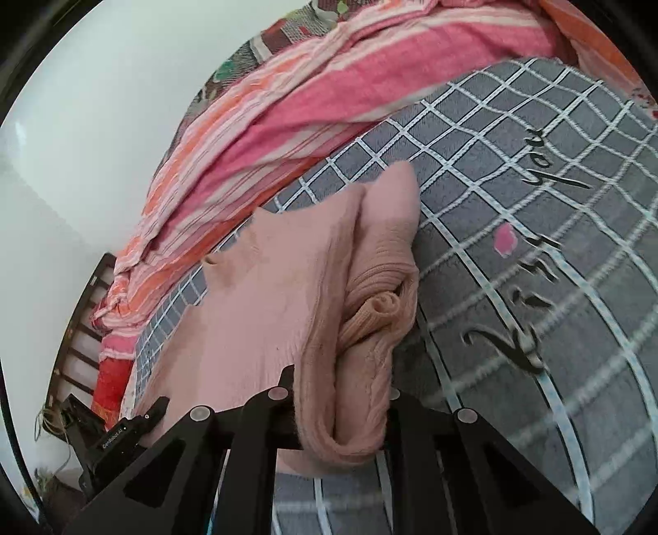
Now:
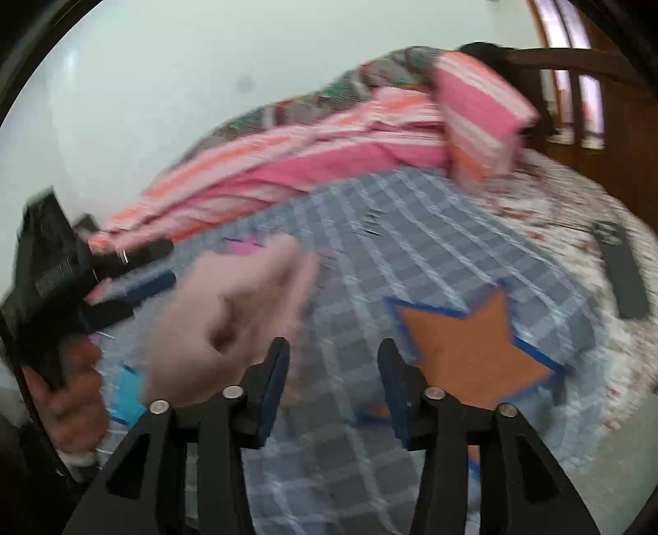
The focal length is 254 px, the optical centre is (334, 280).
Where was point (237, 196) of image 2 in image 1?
[255, 167]
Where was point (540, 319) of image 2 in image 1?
out of view
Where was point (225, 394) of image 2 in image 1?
on the gripper
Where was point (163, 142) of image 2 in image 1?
[144, 144]
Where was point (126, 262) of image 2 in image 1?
moved
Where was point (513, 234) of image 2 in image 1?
out of view
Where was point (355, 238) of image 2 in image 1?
[540, 196]
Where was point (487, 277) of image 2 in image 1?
out of view
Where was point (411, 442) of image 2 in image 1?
on the gripper
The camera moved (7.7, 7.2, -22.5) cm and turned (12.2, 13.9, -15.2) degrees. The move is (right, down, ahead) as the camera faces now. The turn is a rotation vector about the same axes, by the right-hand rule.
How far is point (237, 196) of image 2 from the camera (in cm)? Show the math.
In image 1: (255, 167)
Lens distortion: too large to triangulate
Estimated depth ≈ 54.7 cm
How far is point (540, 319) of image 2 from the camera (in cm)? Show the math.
In image 1: out of view, so can't triangulate
Estimated depth ≈ 16.6 cm
